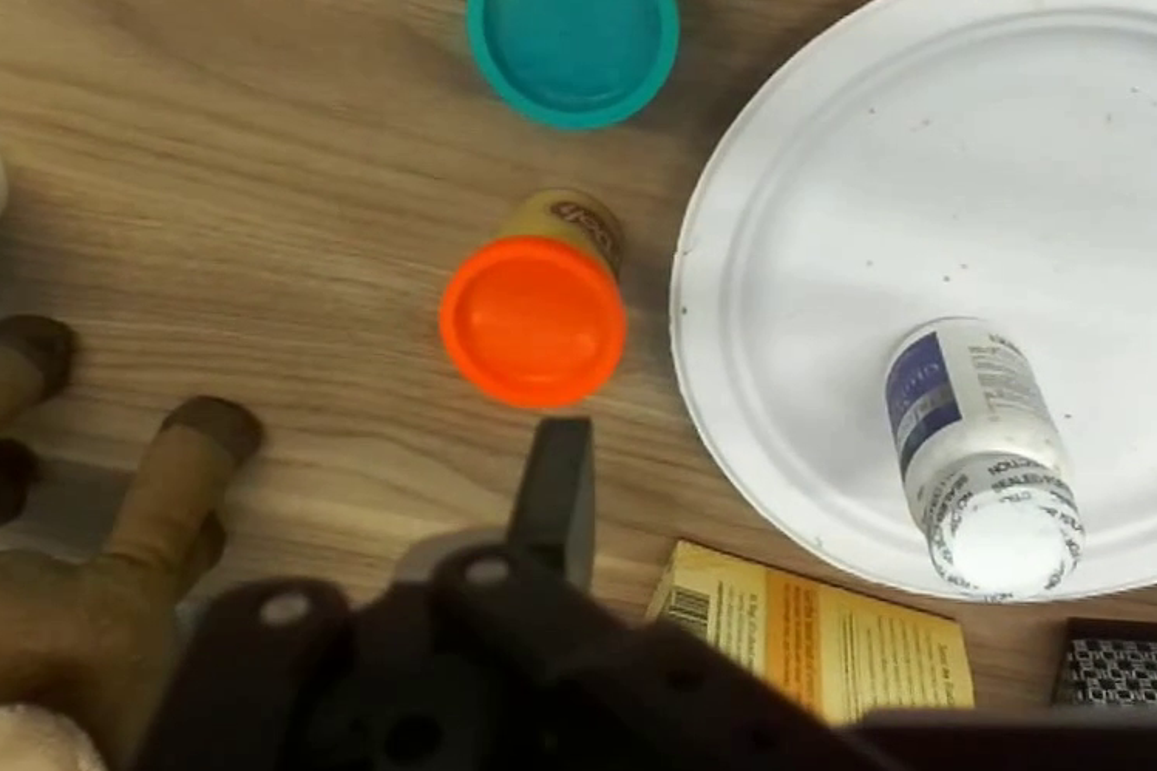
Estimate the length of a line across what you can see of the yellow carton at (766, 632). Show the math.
True span ≈ 11.6 cm
Opposite edges: (653, 599), (975, 695)
Span in the image = √((975 − 653)² + (695 − 599)²) = 336 px
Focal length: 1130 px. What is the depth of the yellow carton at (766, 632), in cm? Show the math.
Distance = focal length × true span / span in the image = 1130 × 11.6 / 336 = 39.0 cm
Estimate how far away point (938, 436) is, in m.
0.31
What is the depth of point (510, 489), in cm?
40.7
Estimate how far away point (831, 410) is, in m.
0.38
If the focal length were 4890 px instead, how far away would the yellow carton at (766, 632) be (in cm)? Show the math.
Distance = focal length × true span / span in the image = 4890 × 11.6 / 336 = 168.8 cm
